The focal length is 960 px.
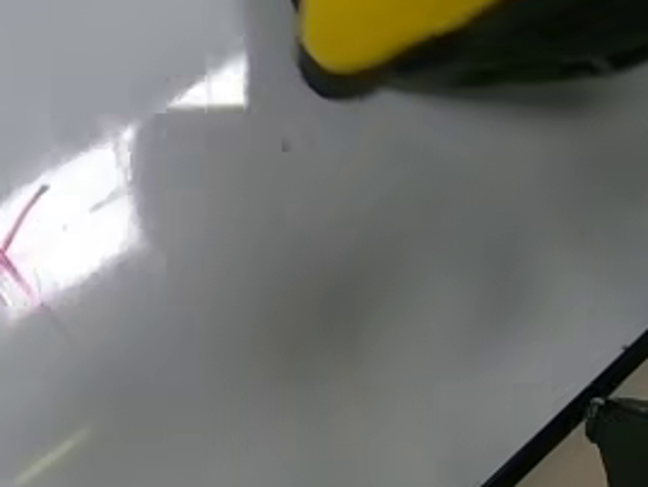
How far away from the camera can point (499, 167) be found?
20.8cm

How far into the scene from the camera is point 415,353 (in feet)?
0.620

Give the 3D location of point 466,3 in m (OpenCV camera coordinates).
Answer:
(0.025, -0.043, 0.181)

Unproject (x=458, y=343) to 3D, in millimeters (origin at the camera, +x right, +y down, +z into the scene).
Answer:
(26, 20, 193)

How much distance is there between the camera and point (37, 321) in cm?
16.0

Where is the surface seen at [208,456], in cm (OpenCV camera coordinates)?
(-2.1, 3.8, 16.6)

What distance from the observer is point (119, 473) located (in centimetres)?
15.9

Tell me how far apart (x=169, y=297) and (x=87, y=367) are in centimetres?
2.0

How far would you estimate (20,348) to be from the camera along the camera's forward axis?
6.21 inches

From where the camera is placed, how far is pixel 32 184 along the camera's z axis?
0.166 m

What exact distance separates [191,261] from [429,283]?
1.94 inches

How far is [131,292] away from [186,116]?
0.036m

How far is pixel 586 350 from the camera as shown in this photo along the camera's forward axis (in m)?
0.207

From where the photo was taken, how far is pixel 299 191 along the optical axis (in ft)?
0.615

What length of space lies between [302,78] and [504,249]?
54mm

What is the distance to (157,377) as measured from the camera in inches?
6.55

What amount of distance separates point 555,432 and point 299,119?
0.269ft

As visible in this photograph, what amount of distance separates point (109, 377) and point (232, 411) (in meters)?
0.023
